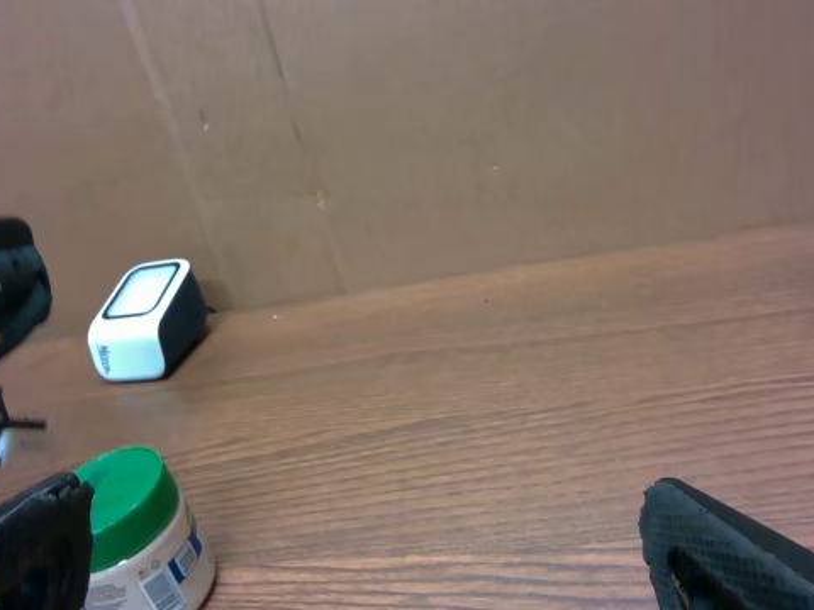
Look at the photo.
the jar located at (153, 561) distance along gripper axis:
0.124 metres
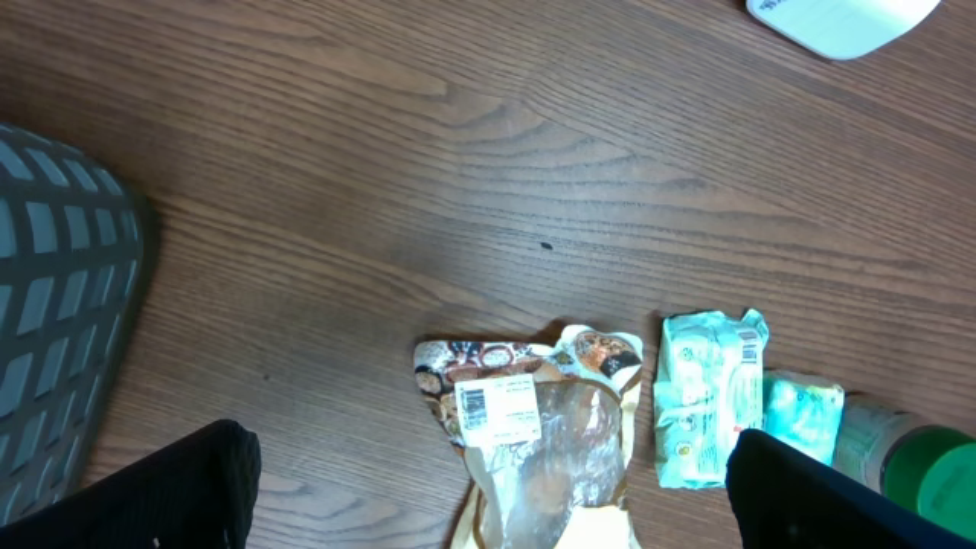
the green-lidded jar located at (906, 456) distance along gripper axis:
0.152 metres
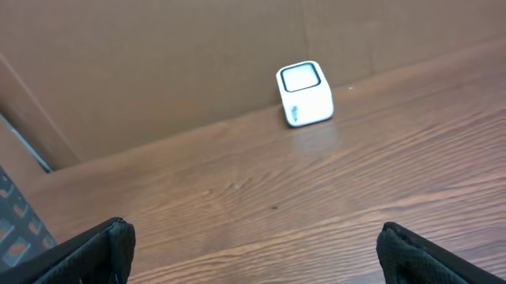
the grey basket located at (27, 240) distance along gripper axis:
0.094 metres
